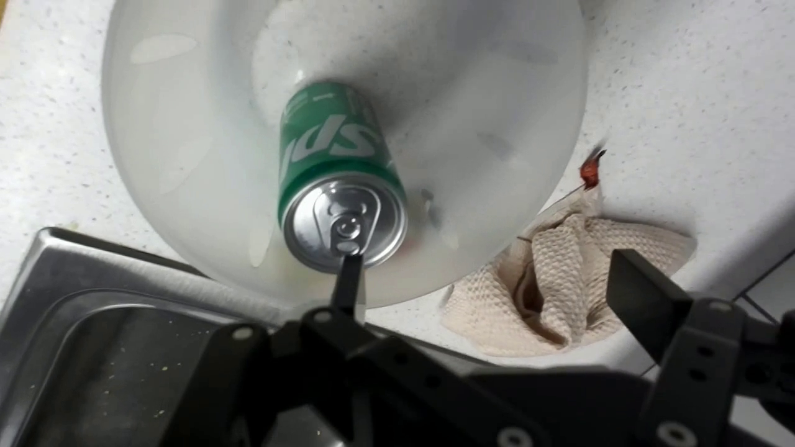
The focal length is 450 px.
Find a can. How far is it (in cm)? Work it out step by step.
Location: (343, 218)
Edges: (280, 185), (394, 166)
Size in the image = √((394 − 280)² + (185 − 166)²) = 116 px
Physical size ≈ 4.9 cm
Depth = focal length × physical size / size in the image = 450 × 4.9 / 116 = 19.0 cm
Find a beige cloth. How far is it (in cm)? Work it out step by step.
Location: (528, 309)
Edges: (481, 351), (637, 224)
Size in the image = √((637 − 481)² + (351 − 224)²) = 201 px
Physical size ≈ 15.7 cm
Depth = focal length × physical size / size in the image = 450 × 15.7 / 201 = 35.1 cm
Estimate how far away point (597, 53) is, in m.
0.290
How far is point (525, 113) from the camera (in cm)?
29.6
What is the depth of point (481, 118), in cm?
29.2
